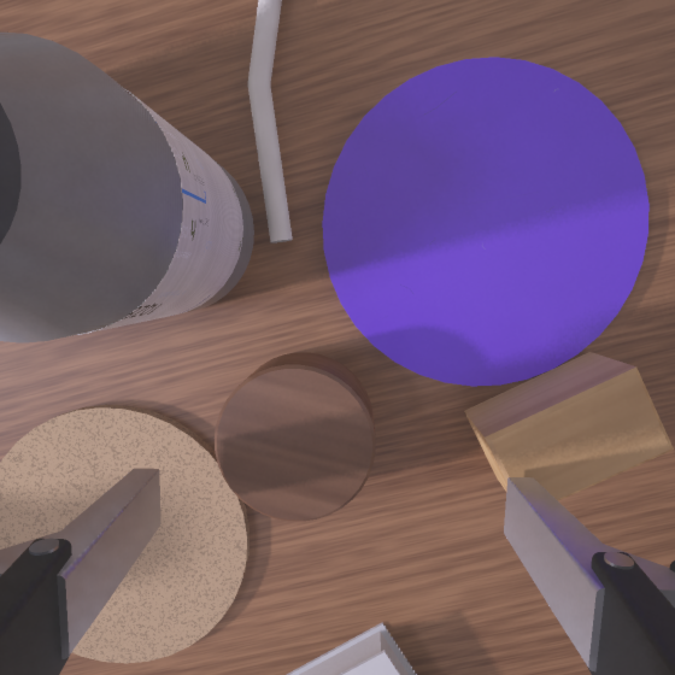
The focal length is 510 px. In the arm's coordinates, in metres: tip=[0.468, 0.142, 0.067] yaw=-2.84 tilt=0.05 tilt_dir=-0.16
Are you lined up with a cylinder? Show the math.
Cylinder: at (297, 438)
Spot straight below the gripper: (334, 488)
Gap right in the picture ≈ -0.010 m
Gap up in the picture ≈ 0.014 m
Picture right, in the arm's axes = (cos(yaw), sin(yaw)) = (cos(-2.84), sin(-2.84)) = (-0.955, -0.297)
Picture up, in the arm's axes = (-sin(yaw), cos(yaw)) = (0.297, -0.955)
Move = gap right × picture right + gap up × picture up = -0.010 × (-0.955, -0.297) + 0.014 × (0.297, -0.955) = (0.014, -0.010) m
New position = tip + move = (0.468, 0.142) + (0.014, -0.010) = (0.482, 0.132) m
Length of the move = √(0.014² + (-0.010)²) = 0.017 m
Lined up (within 0.02 m)? 0.017 < 0.02, so yes
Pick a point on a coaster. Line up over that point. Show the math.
Coaster: at (180, 553)
Spot straight below the gripper: (334, 488)
Gap right in the picture ≈ -0.051 m
Gap up in the picture ≈ -0.033 m
Picture right, in the arm's axes = (cos(yaw), sin(yaw)) = (cos(-2.84), sin(-2.84)) = (-0.955, -0.297)
Picture up, in the arm's axes = (-sin(yaw), cos(yaw)) = (0.297, -0.955)
Move = gap right × picture right + gap up × picture up = -0.051 × (-0.955, -0.297) + (-0.033) × (0.297, -0.955) = (0.039, 0.047) m
New position = tip + move = (0.468, 0.142) + (0.039, 0.047) = (0.507, 0.189) m
Length of the move = √(0.039² + 0.047²) = 0.061 m
Lined up to begin with (within 0.02 m)? 0.061 ≥ 0.02, so no
